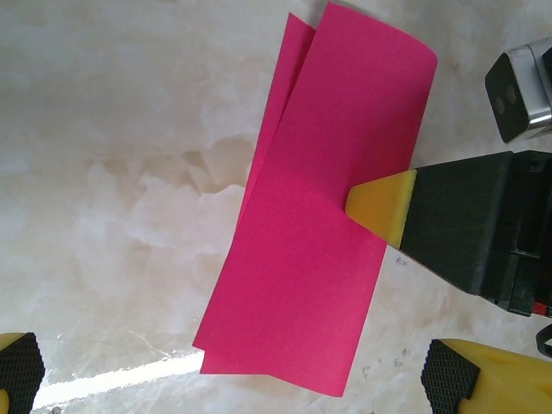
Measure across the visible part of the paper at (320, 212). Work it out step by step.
True size ≈ 20.1 cm
Edges: (266, 373), (384, 24)
Apparent size = sqrt((384 - 266)^2 + (373 - 24)^2) = 368 px
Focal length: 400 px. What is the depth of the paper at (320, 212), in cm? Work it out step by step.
Depth = focal length * true size / apparent size = 400 * 20.1 / 368 = 21.8 cm
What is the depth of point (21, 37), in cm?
14.0
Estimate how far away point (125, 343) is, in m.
0.17
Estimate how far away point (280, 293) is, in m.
0.20
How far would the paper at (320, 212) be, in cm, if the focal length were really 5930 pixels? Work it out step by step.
Depth = focal length * true size / apparent size = 5930 * 20.1 / 368 = 323.9 cm
